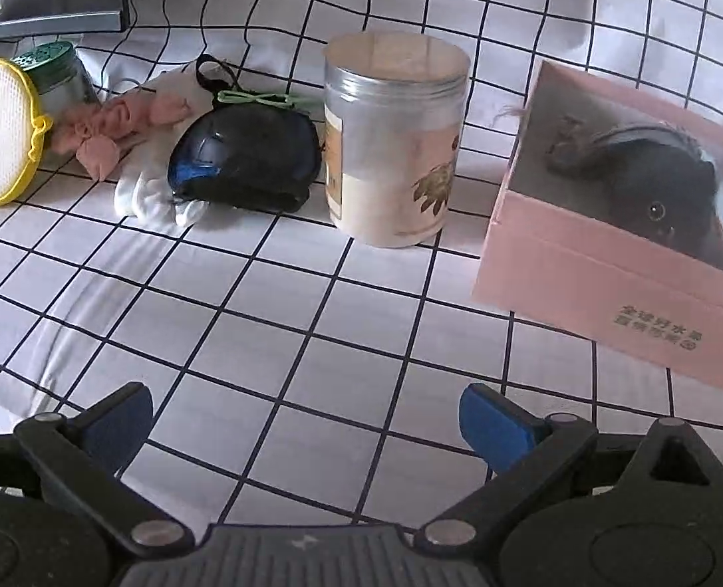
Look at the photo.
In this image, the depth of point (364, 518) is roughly 7 in.
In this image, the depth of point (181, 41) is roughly 15 in.
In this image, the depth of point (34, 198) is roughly 12 in.
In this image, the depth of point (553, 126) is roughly 13 in.
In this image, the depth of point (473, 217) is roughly 12 in.
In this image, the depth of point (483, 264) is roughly 9 in.
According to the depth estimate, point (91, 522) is 2 in from the camera.
